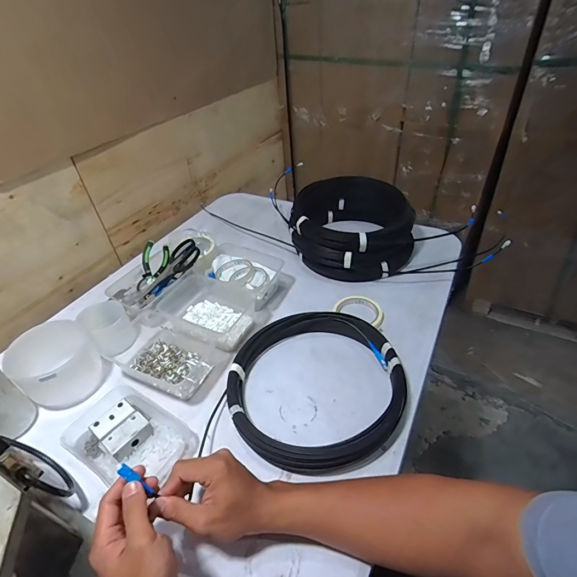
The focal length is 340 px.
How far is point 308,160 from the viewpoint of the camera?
1.575m

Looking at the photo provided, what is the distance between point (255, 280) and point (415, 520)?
19.70 inches

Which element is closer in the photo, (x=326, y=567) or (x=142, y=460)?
(x=326, y=567)

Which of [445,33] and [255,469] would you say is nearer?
[255,469]

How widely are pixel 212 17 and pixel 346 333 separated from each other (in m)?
1.473

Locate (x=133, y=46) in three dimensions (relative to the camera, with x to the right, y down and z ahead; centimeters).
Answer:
(-40.4, -63.3, 90.1)

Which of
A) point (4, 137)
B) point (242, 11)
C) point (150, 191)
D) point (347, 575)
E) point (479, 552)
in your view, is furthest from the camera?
point (242, 11)

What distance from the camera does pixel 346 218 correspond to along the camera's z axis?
0.944m

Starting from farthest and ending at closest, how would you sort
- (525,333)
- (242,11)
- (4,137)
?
1. (525,333)
2. (242,11)
3. (4,137)

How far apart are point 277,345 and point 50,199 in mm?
647

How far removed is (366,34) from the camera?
115.1 centimetres

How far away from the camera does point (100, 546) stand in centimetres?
32.1

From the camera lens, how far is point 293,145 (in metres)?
1.592

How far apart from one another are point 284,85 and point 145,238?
0.891 metres

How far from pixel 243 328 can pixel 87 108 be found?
0.669 m

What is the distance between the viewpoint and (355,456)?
0.455 m

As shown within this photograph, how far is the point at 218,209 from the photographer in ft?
3.533

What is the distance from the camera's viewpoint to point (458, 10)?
1044 mm

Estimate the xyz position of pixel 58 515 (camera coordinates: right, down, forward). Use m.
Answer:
(-0.296, 0.293, 0.445)

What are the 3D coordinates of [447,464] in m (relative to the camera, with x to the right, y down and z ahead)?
(0.521, 0.577, 1.130)

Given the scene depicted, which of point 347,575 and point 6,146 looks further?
point 6,146

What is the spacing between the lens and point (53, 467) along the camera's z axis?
488mm

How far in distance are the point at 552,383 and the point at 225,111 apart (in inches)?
60.62
